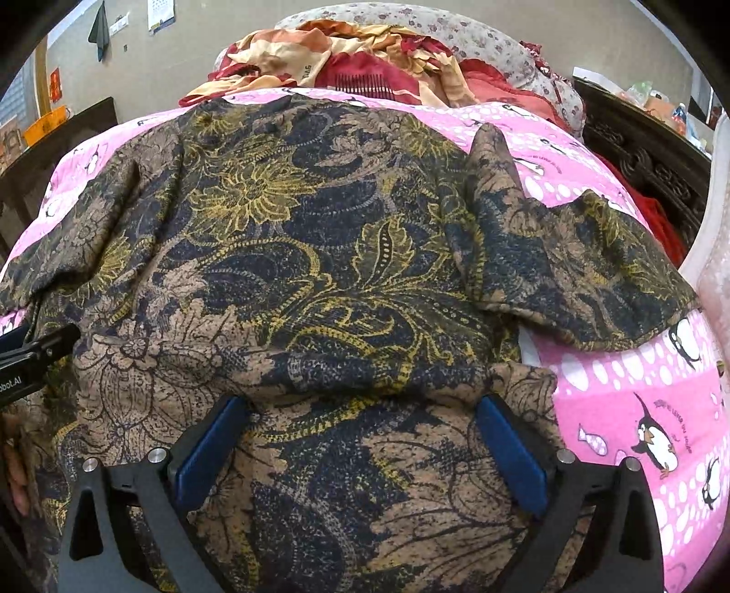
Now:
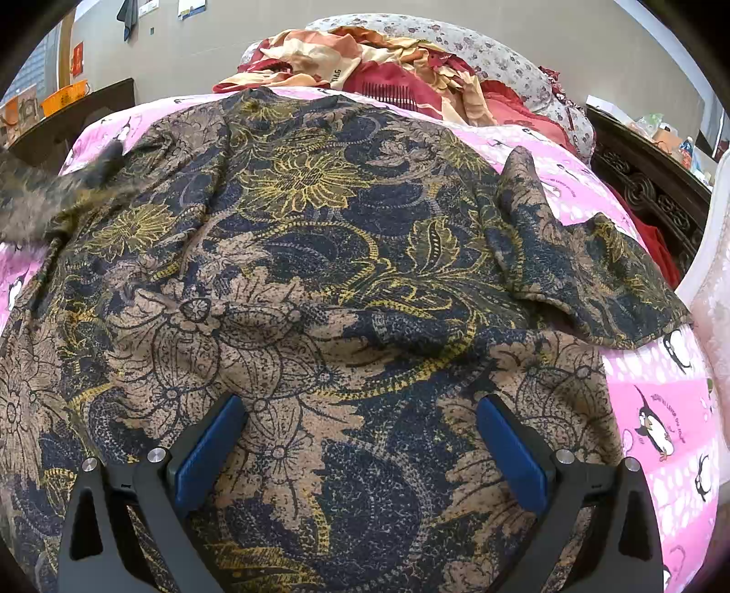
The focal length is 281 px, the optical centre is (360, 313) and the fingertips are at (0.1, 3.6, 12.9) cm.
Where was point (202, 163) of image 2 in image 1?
[156, 187]
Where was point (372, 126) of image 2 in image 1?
[324, 123]
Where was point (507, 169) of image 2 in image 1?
[472, 150]
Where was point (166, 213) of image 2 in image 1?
[124, 246]
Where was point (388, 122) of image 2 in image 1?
[342, 115]
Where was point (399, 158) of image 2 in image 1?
[352, 155]
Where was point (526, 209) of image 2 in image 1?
[490, 197]
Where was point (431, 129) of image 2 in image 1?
[391, 116]
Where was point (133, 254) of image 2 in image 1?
[97, 296]
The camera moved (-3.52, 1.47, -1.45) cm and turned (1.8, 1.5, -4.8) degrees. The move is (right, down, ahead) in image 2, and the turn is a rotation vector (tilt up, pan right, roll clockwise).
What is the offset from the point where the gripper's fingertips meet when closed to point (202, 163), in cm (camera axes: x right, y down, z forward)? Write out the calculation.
Same point in image 1: (156, 187)
Lens distortion: too large to triangulate
Depth by eye ≈ 20.1 cm
Right of the camera ≈ -14.5 cm
Down from the camera ≈ -13.9 cm
From the fingertips = (right, down, depth) − fingertips = (-14.5, -13.9, 20.1) − (0.1, 3.6, 12.9) = (-14.6, -17.5, 7.2) cm
Between the fingers? no
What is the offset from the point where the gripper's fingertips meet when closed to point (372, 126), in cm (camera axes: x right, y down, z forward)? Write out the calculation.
Same point in image 1: (324, 123)
Lens distortion: too large to triangulate
Depth by eye ≈ 22.4 cm
Right of the camera ≈ 1.2 cm
Down from the camera ≈ -17.9 cm
From the fingertips = (right, down, depth) − fingertips = (1.2, -17.9, 22.4) − (0.1, 3.6, 12.9) = (1.1, -21.5, 9.5) cm
Between the fingers? no
